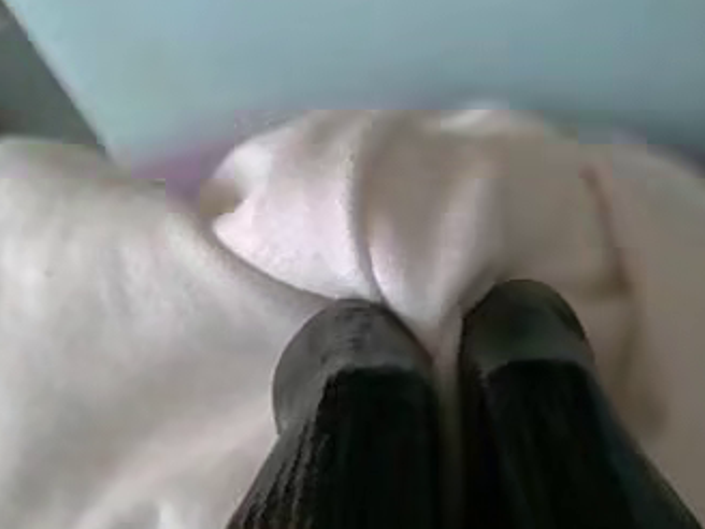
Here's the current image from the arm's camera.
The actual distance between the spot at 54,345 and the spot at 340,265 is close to two inches.
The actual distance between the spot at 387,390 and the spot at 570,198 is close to two inches.
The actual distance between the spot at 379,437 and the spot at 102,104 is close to ten inches.
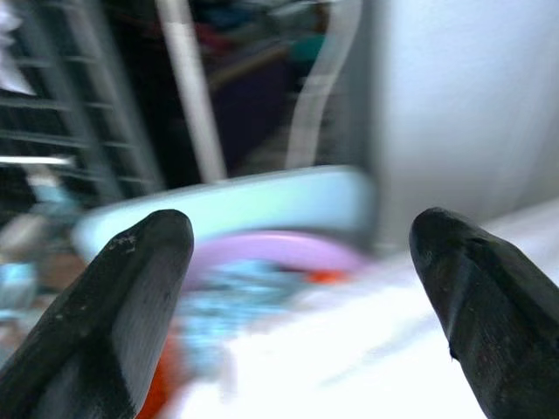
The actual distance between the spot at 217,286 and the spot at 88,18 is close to thirty-three inches.
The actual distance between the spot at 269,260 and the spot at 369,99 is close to twenty-one inches.
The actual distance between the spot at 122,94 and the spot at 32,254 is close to twenty inches.
